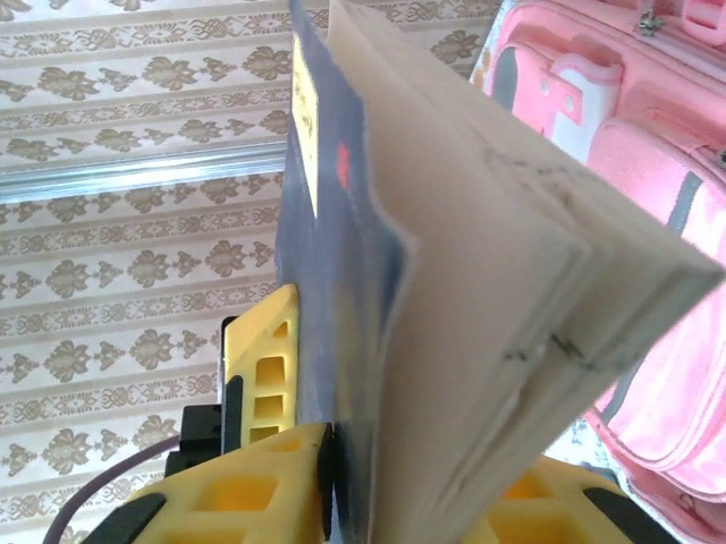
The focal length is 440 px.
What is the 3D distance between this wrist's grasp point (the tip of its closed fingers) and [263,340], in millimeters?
74

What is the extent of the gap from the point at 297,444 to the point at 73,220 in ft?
2.870

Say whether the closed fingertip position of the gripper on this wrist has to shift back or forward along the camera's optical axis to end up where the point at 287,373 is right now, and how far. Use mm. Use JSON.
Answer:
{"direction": "forward", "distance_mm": 66}

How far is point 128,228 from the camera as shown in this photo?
78.4 centimetres

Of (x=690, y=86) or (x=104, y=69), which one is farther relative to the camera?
(x=104, y=69)

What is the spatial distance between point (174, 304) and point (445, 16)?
0.612 metres

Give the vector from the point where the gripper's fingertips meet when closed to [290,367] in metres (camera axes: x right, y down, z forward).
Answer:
(-0.028, -0.001, 0.066)

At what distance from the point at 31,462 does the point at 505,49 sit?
0.862 meters

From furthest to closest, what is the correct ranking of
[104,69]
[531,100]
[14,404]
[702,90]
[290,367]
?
[14,404] → [104,69] → [531,100] → [702,90] → [290,367]

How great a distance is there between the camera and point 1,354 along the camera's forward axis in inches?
28.11

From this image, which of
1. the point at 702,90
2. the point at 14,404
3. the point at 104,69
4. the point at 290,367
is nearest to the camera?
the point at 290,367

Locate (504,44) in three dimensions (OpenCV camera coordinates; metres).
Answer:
(0.124, -0.205, 0.397)

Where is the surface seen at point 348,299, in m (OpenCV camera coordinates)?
(-0.004, 0.006, 0.089)

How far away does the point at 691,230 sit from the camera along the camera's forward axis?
0.690 feet

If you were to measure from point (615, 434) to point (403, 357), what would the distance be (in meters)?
0.334

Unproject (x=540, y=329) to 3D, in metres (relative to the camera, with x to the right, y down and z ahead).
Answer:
(0.016, 0.005, 0.041)

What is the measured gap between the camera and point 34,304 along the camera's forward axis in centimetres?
73.8

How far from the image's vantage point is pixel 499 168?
47mm

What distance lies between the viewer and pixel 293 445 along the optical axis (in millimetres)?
79

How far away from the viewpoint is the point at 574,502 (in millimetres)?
59

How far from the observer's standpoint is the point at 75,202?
2.588ft

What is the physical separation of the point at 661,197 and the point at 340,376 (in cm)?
21.4

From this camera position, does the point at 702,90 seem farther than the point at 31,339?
No

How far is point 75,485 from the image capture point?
67.6 centimetres

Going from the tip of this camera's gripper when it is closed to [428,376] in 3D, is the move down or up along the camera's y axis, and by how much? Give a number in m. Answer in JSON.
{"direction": "up", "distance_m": 0.022}

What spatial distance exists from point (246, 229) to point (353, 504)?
30.10 inches
